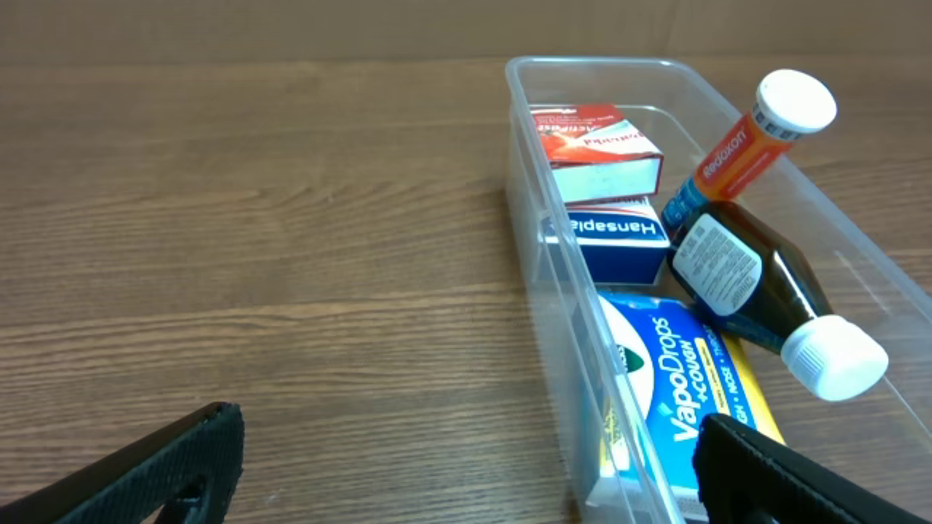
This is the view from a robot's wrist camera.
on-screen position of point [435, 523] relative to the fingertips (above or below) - below
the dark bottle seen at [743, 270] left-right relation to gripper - right
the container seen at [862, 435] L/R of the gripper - right
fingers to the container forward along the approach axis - 10.8 cm
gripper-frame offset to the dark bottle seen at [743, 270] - 13.1 cm right; 2.8 cm down; 12.8 cm forward
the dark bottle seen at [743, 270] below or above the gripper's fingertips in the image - above
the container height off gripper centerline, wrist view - 11.5 cm down
